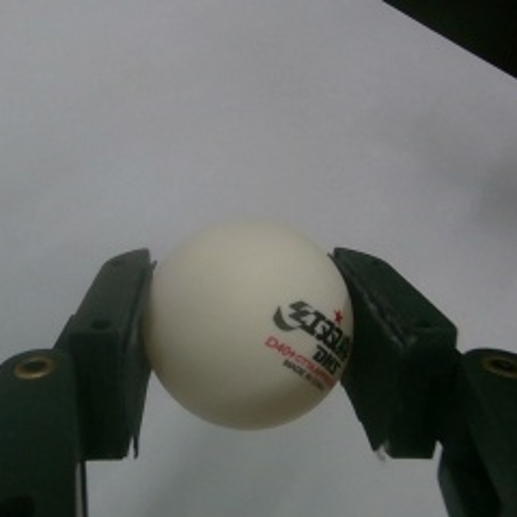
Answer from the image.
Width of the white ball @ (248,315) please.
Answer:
The white ball @ (248,315): about 3.3 cm.
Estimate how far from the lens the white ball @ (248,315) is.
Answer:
Roughly 6.8 cm.
